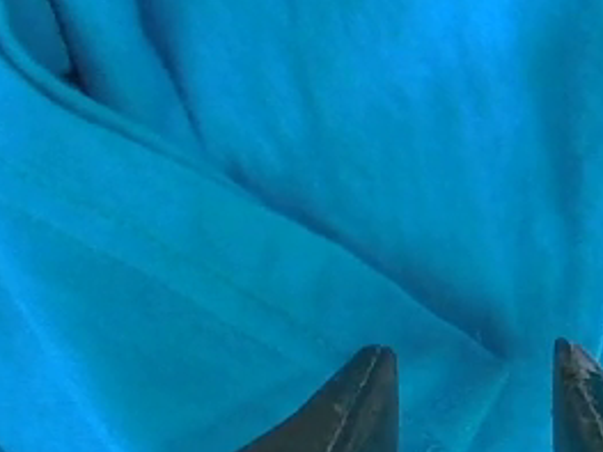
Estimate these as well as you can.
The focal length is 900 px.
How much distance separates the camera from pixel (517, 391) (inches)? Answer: Approx. 5.8 inches.
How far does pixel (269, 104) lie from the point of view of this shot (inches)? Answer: Approx. 5.8 inches.
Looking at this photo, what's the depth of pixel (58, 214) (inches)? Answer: Approx. 5.9 inches.
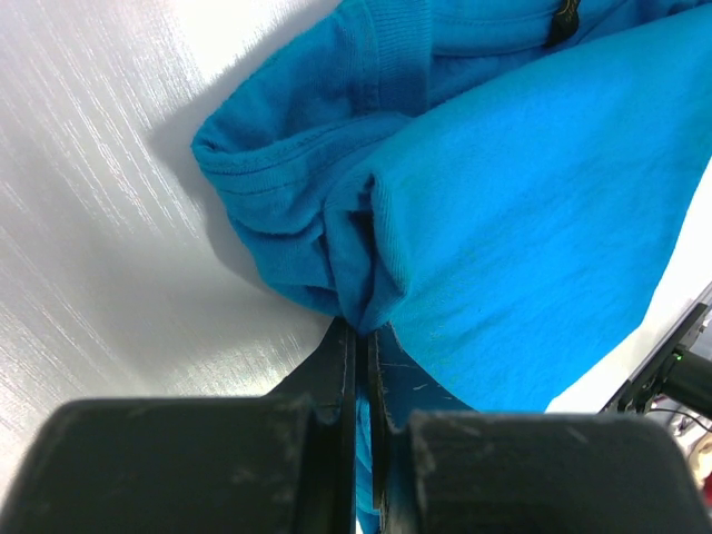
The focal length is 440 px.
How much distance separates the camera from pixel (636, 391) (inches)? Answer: Approx. 19.2 inches.
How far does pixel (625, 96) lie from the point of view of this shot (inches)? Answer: Approx. 6.8 inches.
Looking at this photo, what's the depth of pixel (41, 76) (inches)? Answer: Approx. 3.0 inches.
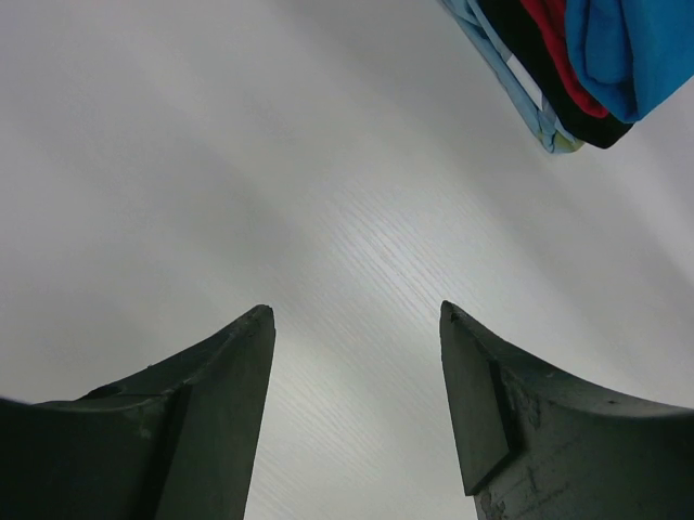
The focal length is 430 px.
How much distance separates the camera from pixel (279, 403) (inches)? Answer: Approx. 11.0 inches.
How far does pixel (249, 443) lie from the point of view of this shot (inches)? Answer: Approx. 4.6 inches.
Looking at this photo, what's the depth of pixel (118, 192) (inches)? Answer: Approx. 9.9 inches.
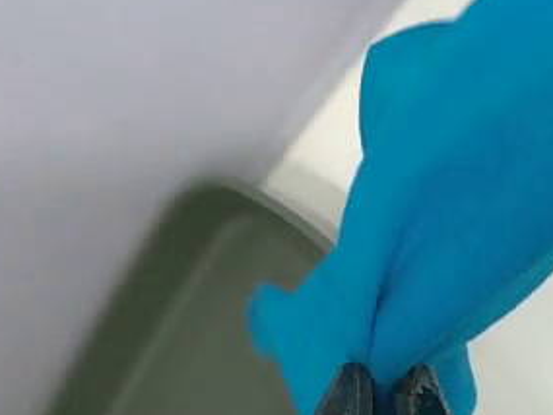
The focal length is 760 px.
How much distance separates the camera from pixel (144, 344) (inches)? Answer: Approx. 27.6 inches.
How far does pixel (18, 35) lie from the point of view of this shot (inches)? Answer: Approx. 20.2 inches.
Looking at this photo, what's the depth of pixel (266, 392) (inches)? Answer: Approx. 24.5 inches.
